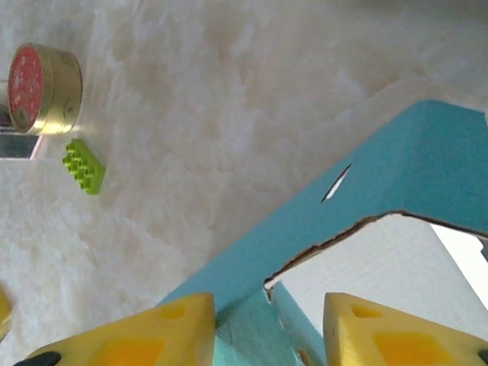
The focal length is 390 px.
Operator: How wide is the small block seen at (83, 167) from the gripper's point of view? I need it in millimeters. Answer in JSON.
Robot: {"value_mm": 32}
